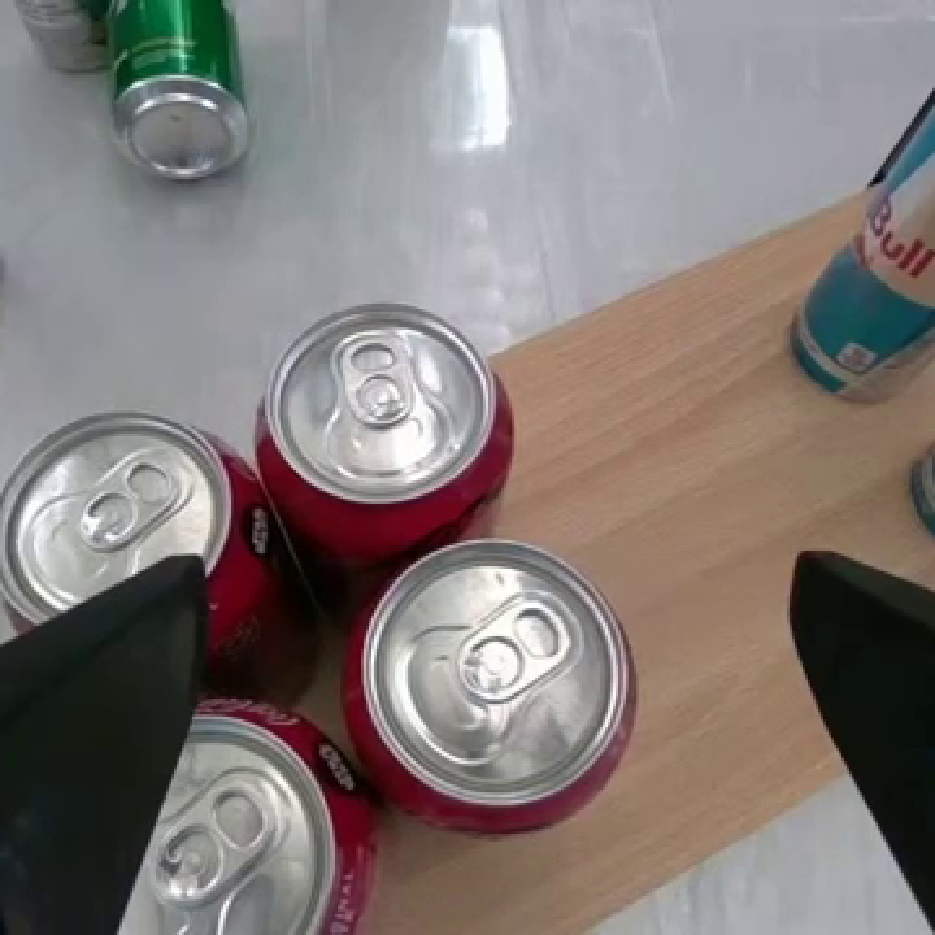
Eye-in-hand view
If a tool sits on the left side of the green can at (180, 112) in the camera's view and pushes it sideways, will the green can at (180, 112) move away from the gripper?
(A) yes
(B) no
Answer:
(B) no
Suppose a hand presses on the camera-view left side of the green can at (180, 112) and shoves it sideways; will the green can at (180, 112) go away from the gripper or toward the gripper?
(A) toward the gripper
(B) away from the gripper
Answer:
(A) toward the gripper
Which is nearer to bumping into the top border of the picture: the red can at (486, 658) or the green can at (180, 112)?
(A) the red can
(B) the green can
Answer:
(B) the green can
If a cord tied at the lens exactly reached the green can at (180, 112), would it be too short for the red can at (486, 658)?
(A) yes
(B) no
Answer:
(B) no
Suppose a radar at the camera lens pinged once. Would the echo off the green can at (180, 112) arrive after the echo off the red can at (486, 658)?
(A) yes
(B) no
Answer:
(A) yes
